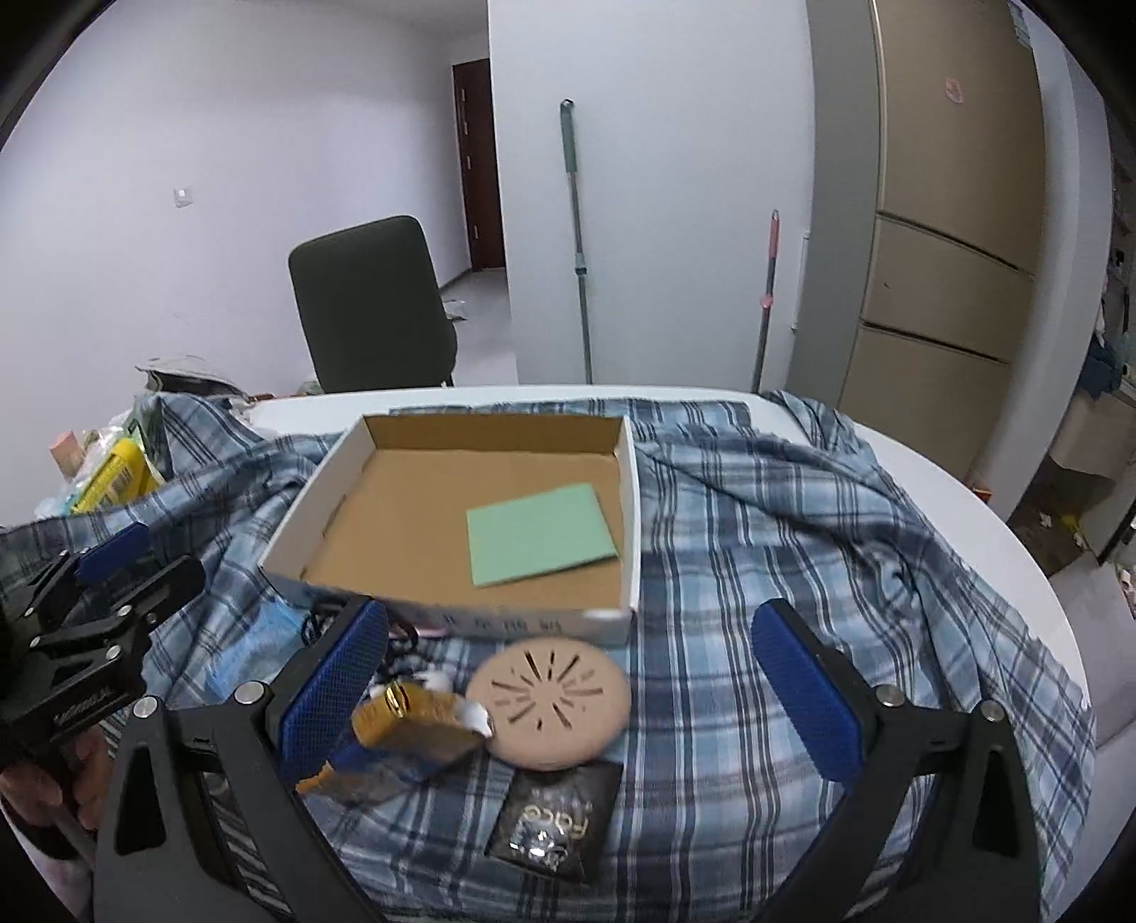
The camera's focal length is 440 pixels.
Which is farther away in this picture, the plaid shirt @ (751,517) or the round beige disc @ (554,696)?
the plaid shirt
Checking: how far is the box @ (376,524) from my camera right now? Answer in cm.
around 31.8 cm
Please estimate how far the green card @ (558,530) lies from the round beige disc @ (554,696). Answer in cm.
around 12.7 cm
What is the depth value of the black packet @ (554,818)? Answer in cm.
around 14.6 cm
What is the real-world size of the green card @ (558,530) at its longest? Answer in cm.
around 9.5 cm
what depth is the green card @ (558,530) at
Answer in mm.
around 299 mm
